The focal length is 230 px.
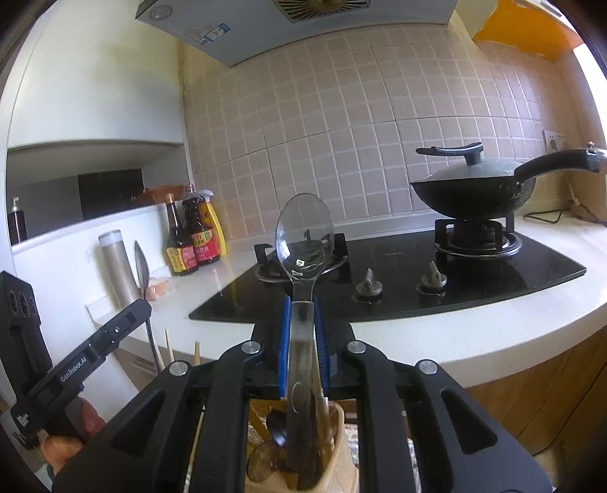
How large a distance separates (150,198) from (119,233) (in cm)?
31.8

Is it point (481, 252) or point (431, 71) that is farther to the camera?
point (431, 71)

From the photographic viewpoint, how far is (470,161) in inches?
15.01

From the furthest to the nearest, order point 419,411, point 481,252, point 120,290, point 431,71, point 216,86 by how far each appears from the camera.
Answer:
point 216,86
point 431,71
point 120,290
point 481,252
point 419,411

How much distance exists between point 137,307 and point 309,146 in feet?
2.338

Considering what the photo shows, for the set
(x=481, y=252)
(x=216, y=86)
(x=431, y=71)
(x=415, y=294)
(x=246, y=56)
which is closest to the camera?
(x=415, y=294)

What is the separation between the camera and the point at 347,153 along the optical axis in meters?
0.703

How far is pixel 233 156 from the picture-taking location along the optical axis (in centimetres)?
80.8

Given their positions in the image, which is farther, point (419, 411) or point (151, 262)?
point (151, 262)

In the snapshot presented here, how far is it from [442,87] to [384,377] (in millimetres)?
870

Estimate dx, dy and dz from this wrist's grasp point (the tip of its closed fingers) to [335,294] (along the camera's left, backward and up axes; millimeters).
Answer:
(-52, -242, -40)

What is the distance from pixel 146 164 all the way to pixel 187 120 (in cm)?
31.4

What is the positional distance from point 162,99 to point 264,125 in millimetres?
467

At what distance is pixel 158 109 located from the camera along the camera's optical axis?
663mm

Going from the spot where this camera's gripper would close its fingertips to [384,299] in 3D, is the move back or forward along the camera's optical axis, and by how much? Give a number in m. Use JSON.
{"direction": "forward", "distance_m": 0.187}

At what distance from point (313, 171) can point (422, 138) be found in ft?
1.256

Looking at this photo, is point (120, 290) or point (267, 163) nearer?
point (120, 290)

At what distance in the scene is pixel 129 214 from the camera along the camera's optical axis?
57.6 centimetres

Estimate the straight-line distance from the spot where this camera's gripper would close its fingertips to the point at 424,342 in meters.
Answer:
0.166

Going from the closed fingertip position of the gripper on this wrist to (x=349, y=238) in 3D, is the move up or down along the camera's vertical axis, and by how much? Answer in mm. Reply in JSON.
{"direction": "up", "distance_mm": 63}

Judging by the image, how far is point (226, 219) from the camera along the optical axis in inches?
35.03

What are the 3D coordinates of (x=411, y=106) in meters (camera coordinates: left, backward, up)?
(-0.350, -0.596, 0.455)

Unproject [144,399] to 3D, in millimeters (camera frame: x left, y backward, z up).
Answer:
(47, -46, -46)

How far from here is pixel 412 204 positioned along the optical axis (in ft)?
2.257

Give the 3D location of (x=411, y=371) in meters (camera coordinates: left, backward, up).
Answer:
(-0.036, -0.064, -0.042)

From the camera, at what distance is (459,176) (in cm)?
33.1

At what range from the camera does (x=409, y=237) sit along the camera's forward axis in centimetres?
58.2
